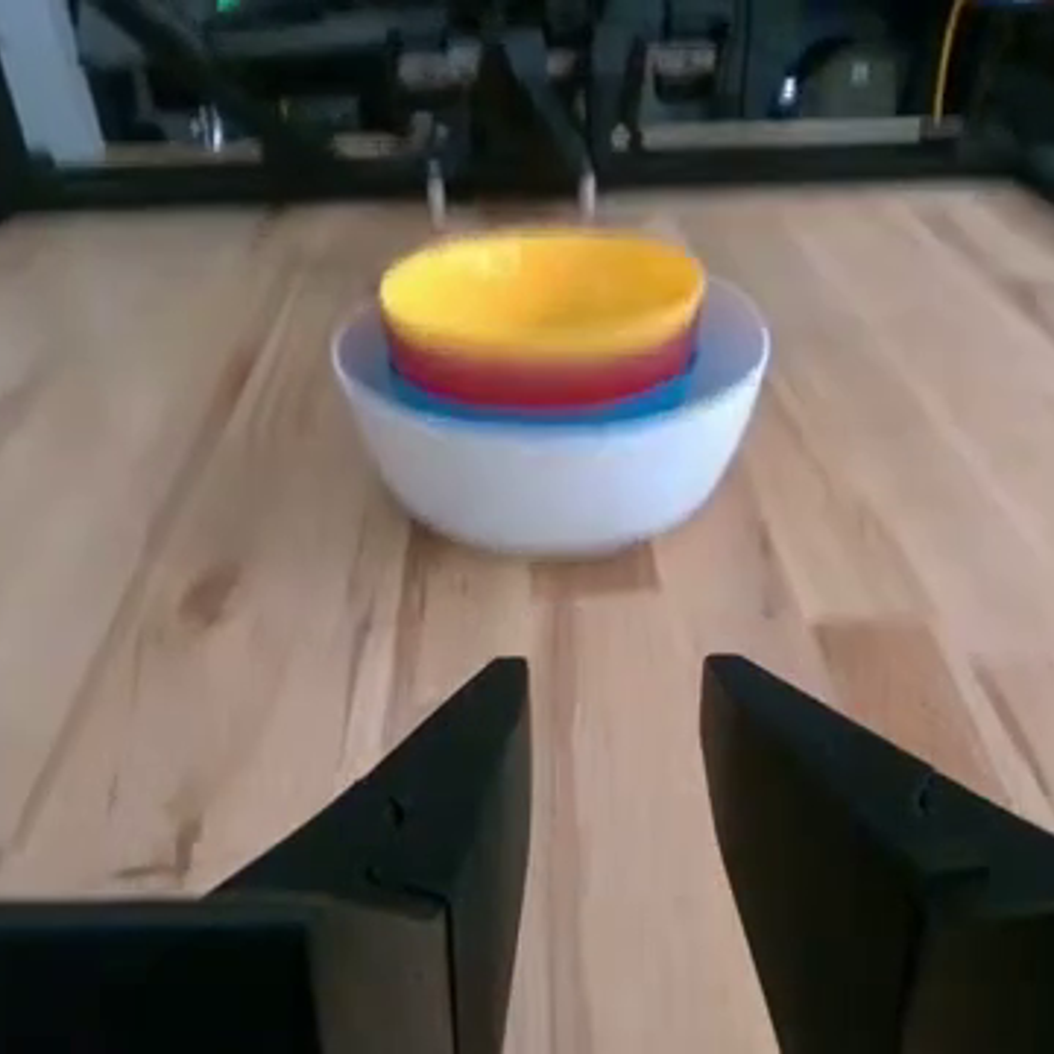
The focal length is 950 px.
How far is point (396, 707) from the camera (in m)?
0.28
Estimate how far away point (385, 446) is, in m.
0.32
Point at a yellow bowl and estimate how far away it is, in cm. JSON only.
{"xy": [551, 294], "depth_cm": 39.3}
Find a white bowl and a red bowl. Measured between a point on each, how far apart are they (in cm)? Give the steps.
White bowl: pixel (557, 487), depth ≈ 30.4 cm
Red bowl: pixel (478, 382), depth ≈ 31.1 cm
Offset in the image plane ≈ 4.3 cm
Depth offset = 31.1 − 30.4 = 0.7 cm
Straight-line distance = √(offset in the image plane² + depth offset²) = √(4.3² + 0.7²) = 4.4 cm
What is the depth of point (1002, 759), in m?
0.26
